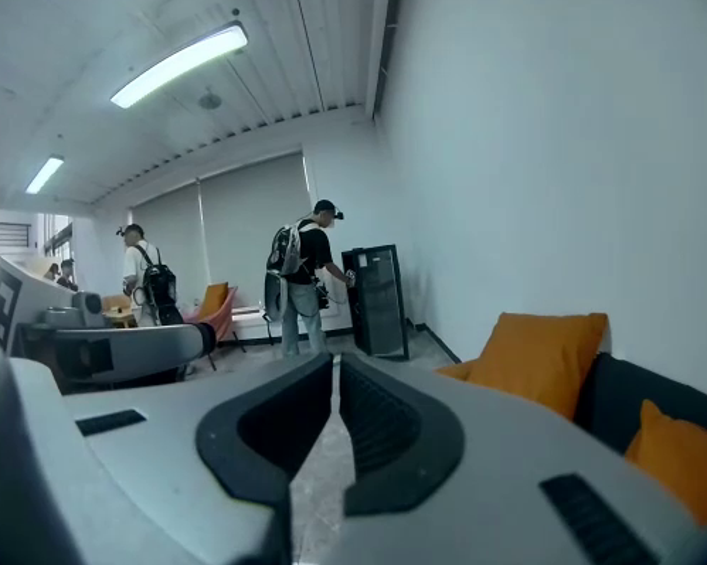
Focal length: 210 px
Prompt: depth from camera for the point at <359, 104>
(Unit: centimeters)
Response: approximately 220.2 centimeters

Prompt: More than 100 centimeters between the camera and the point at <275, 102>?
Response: yes

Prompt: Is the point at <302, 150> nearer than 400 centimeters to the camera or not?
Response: yes

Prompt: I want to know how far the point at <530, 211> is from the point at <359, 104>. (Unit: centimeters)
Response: approximately 260.9 centimeters

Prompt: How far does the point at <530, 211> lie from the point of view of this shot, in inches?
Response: approximately 26.5 inches

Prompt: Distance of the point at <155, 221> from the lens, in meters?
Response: approximately 2.687 meters

